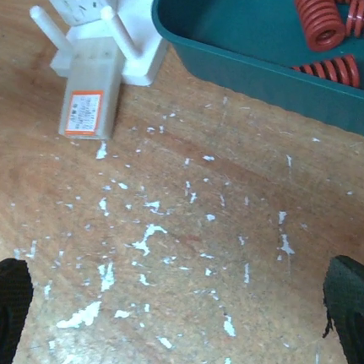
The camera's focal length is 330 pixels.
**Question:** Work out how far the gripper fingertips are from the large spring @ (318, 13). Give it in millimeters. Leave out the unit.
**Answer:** 249

